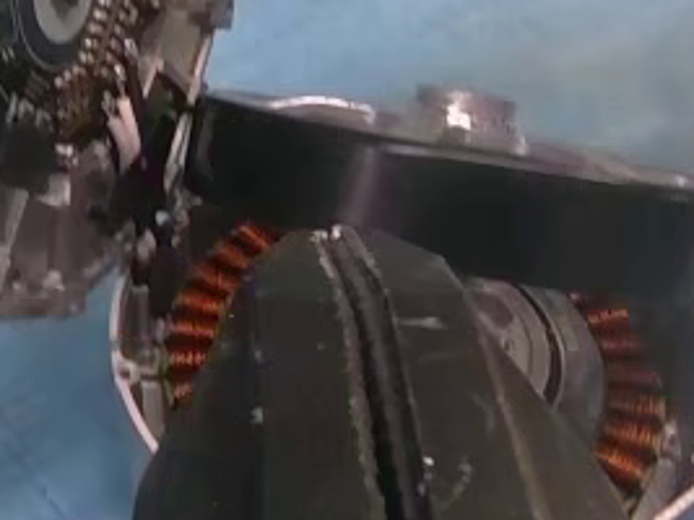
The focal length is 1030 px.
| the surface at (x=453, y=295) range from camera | 8.4 centimeters |
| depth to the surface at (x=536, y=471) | 7.0 centimeters |
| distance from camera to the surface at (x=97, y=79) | 14.7 centimeters |
